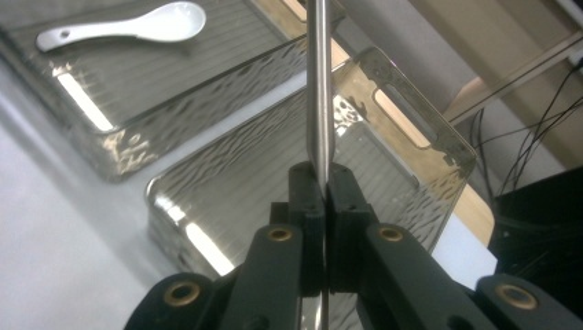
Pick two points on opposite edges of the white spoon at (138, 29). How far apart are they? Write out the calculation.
Real size ≈ 13.5 cm
Edge pixels: (38, 49), (205, 16)
Size in the image = sqrt((205 - 38)^2 + (49 - 16)^2) = 170 px
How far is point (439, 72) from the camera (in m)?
1.578
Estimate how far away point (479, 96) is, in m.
1.423
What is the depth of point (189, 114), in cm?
20.9
